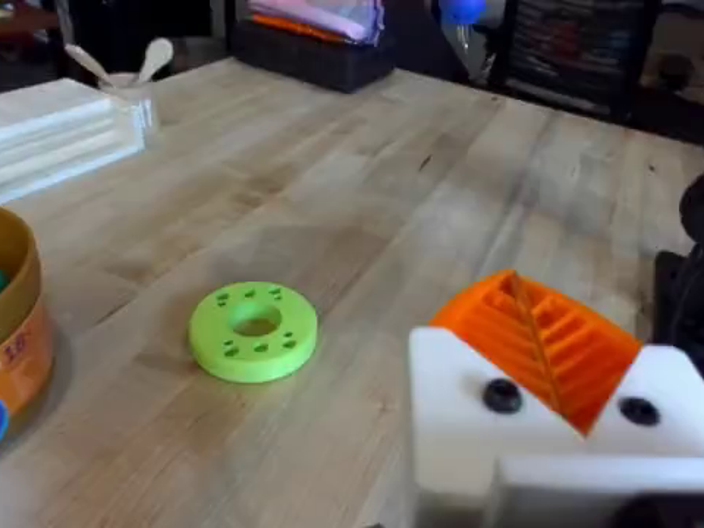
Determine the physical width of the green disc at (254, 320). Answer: For the green disc at (254, 320), the width is 8.9 centimetres.
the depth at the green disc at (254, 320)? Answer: From the viewpoint of this photo, the green disc at (254, 320) is 40.9 centimetres away.
